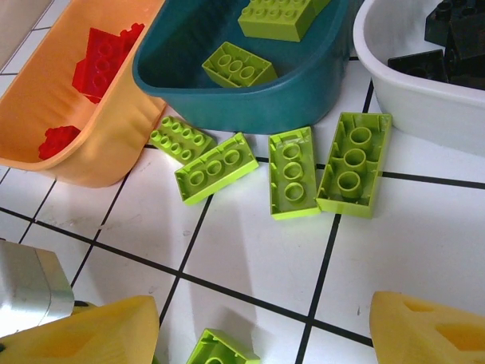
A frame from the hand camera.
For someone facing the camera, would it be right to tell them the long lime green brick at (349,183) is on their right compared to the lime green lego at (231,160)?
No.

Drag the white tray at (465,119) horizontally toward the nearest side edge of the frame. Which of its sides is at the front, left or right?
Right.

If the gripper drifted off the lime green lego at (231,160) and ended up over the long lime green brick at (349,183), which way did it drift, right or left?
Right.

